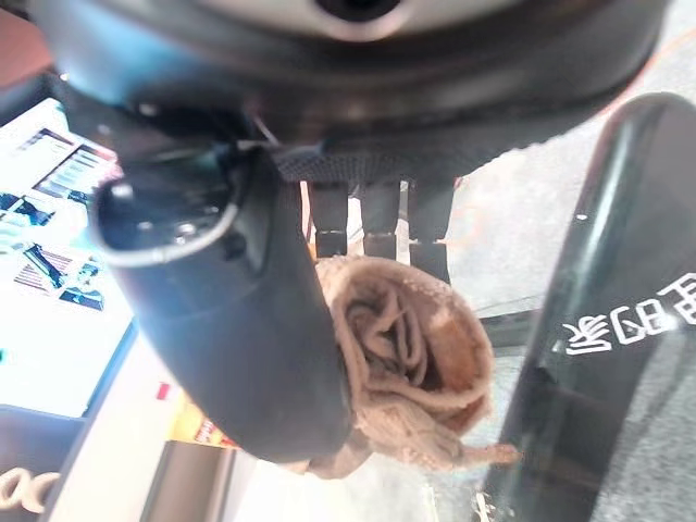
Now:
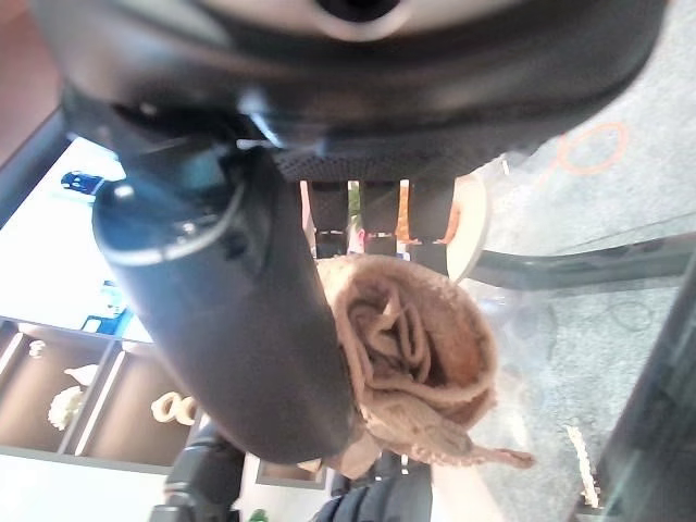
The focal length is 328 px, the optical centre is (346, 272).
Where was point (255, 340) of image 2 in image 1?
on the gripper
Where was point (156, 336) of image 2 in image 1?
on the gripper
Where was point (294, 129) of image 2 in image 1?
on the gripper
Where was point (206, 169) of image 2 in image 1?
moved
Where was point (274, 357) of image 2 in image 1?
on the gripper
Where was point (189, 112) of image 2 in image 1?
on the gripper
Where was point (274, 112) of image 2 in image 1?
on the gripper
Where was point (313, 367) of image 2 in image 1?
on the gripper
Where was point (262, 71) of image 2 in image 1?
on the gripper
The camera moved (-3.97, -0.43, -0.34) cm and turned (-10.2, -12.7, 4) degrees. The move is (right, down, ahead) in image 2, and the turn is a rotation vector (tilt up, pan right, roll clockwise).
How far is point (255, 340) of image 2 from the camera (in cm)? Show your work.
Match in image 1: it moves with the camera, so can't triangulate
Depth by eye ≈ 5.9 cm
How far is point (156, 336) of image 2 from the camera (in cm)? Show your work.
Match in image 1: it moves with the camera, so can't triangulate
Depth by eye ≈ 5.5 cm
